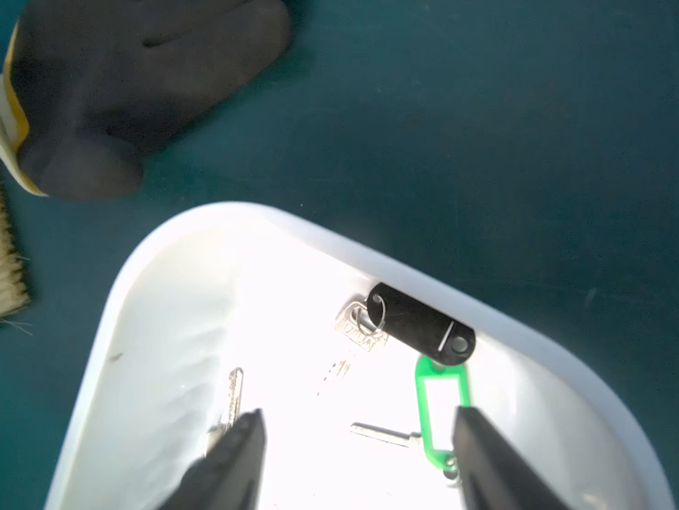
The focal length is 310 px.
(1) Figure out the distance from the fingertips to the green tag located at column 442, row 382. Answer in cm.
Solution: 5.2 cm.
